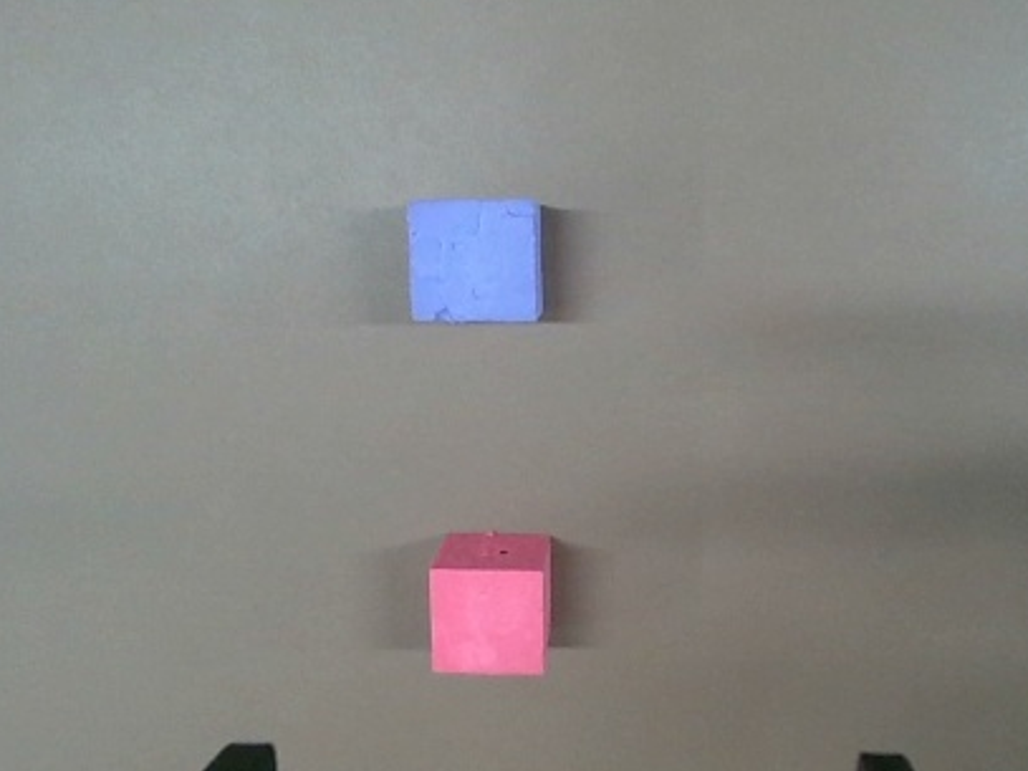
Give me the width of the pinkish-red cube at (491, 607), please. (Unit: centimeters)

6.4 cm

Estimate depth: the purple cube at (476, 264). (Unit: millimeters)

479 mm

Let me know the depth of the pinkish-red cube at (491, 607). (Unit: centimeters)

51.5 cm

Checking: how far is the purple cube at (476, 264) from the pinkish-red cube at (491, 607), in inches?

7.0 in

